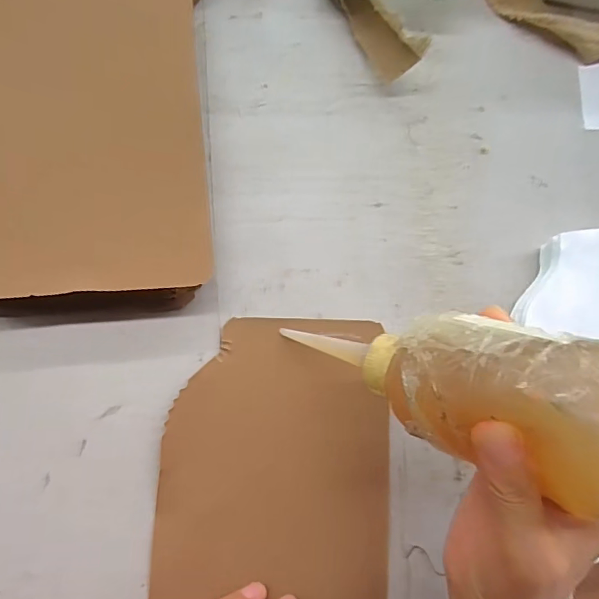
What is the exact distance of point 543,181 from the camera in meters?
0.353

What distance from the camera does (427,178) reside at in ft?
1.110

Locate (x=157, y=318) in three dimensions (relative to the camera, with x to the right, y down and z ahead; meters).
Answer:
(-0.087, 0.013, 0.275)

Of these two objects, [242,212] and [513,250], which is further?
[513,250]

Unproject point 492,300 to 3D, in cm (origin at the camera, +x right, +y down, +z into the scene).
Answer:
(12.4, 0.4, 32.2)

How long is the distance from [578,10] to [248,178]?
10.92 inches

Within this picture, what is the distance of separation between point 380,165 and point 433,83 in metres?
0.071

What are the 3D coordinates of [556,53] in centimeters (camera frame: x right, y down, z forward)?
(18.0, -17.0, 38.0)

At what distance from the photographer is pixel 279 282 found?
29.7cm

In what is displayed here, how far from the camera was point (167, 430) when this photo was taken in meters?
0.251

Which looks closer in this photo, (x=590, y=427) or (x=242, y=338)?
(x=590, y=427)

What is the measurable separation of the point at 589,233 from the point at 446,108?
0.409 feet

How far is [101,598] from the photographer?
23.0cm

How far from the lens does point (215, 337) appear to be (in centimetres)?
28.1

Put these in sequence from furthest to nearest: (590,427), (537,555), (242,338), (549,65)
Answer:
(549,65)
(242,338)
(537,555)
(590,427)

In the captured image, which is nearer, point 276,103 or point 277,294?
point 277,294

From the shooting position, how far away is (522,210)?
34.7 cm

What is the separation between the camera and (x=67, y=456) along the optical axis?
9.59 inches

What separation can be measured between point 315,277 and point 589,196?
0.672 ft

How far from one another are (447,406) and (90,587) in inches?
8.47

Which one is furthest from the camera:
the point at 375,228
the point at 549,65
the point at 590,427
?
the point at 549,65

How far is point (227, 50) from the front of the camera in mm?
329

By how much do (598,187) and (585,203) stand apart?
0.016 metres
